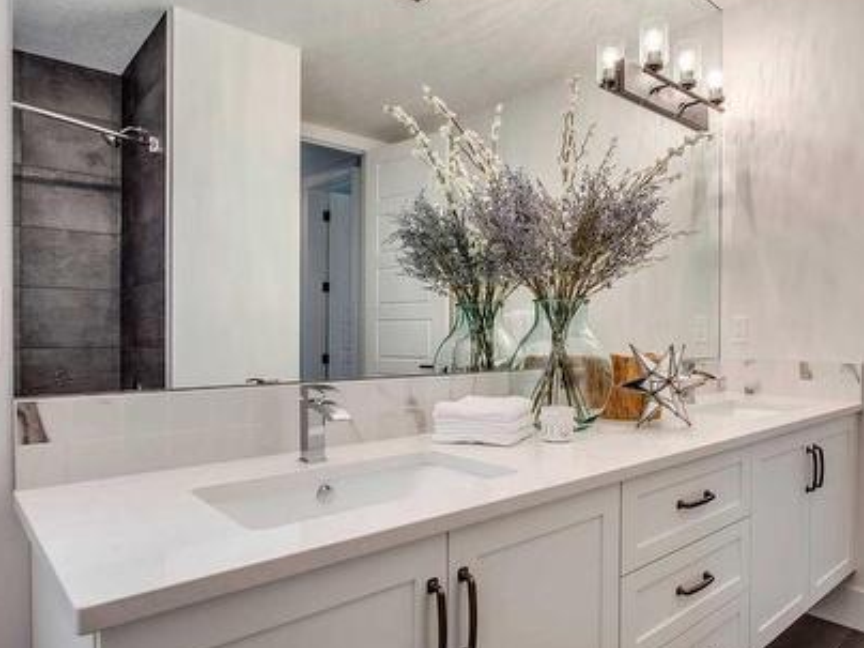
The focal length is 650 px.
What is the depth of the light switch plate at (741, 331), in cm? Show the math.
Edge pixels: (740, 314), (740, 348)
True size ~ 12.8 cm
Size in pixels = 348 - 314 = 34 px
Depth = focal length * true size / size in pixels = 650 * 12.8 / 34 = 244.7 cm
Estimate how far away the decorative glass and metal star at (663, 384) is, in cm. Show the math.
Edge pixels: (624, 381), (715, 381)
True size ~ 24.8 cm
Size in pixels = 715 - 624 = 91 px
Depth = focal length * true size / size in pixels = 650 * 24.8 / 91 = 177.1 cm
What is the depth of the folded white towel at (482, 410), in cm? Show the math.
Edge pixels: (433, 407), (531, 409)
True size ~ 22.3 cm
Size in pixels = sqrt((531 - 433)**2 + (409 - 407)**2) = 98 px
Depth = focal length * true size / size in pixels = 650 * 22.3 / 98 = 147.9 cm
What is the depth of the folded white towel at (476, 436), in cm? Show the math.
Edge pixels: (433, 437), (530, 436)
True size ~ 22.1 cm
Size in pixels = sqrt((530 - 433)**2 + (437 - 436)**2) = 97 px
Depth = focal length * true size / size in pixels = 650 * 22.1 / 97 = 148.1 cm
